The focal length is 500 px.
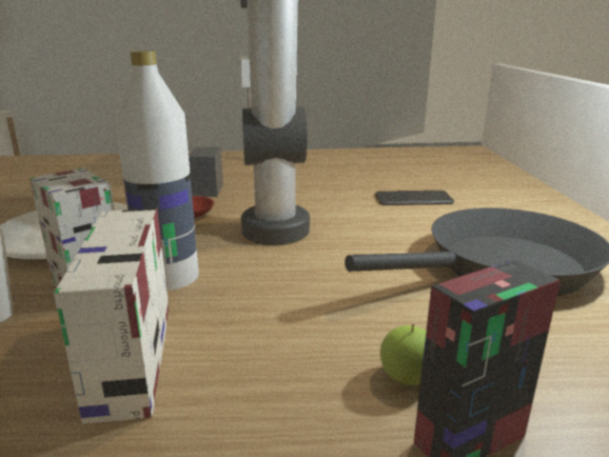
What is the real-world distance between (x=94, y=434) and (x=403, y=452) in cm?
27.5

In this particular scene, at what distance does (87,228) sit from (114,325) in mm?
239

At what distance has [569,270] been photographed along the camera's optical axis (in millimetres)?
741

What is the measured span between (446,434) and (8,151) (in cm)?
255.2

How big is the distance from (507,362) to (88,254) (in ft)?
1.238

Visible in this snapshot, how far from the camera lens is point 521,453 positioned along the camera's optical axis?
0.439 meters

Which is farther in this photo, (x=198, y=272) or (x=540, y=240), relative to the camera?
(x=540, y=240)

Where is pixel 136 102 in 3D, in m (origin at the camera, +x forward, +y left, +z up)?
(0.598, 0.204, 0.153)

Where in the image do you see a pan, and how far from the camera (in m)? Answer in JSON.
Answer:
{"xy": [501, 245], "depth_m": 0.821}

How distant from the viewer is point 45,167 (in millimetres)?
1269

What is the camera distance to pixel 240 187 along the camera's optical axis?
111.1cm

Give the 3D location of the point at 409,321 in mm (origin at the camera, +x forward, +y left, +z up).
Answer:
(623, -128, -113)

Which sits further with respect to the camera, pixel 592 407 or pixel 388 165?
pixel 388 165

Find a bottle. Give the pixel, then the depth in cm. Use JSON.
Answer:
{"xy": [158, 165], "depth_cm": 61.9}

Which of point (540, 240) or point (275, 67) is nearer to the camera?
point (275, 67)

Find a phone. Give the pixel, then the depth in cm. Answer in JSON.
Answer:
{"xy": [414, 197], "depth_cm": 102.0}

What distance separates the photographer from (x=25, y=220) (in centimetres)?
89.3

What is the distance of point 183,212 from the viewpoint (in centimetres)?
66.2

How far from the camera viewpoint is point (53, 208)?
0.587 meters

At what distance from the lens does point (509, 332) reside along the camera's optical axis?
385 mm
